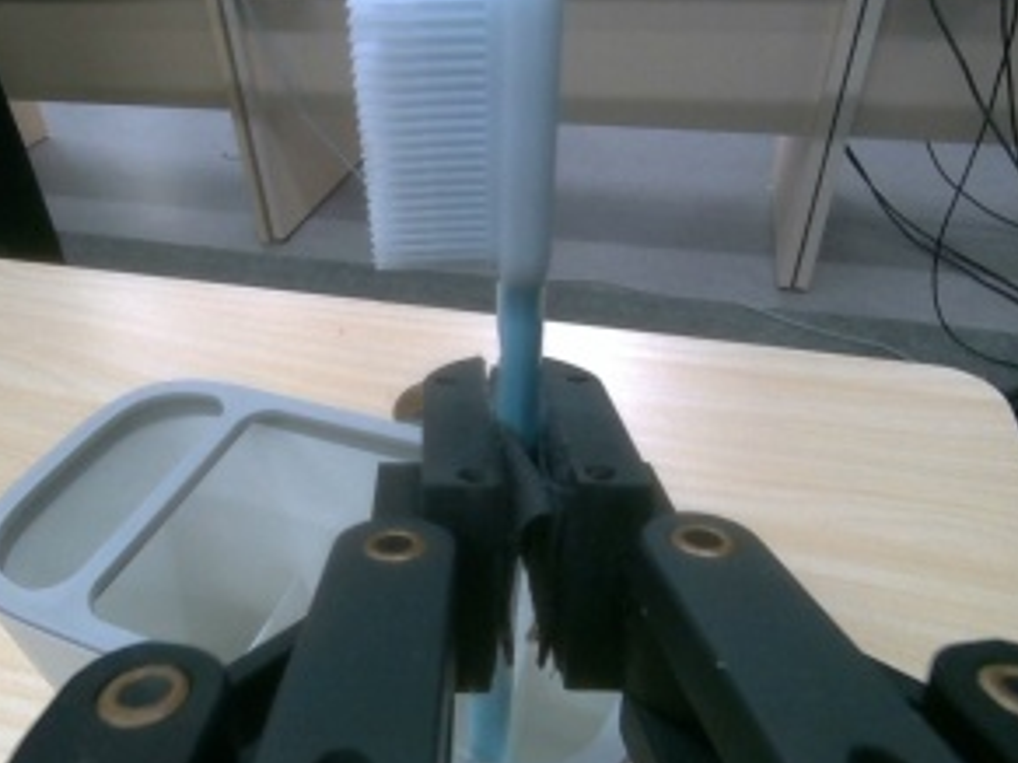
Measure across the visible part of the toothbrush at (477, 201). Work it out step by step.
Real size: about 2.0 cm
Edges: (369, 201), (550, 201)
Size in pixels = 550 - 369 = 181 px
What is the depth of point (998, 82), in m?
1.186
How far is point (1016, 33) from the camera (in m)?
1.159
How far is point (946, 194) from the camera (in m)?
1.827
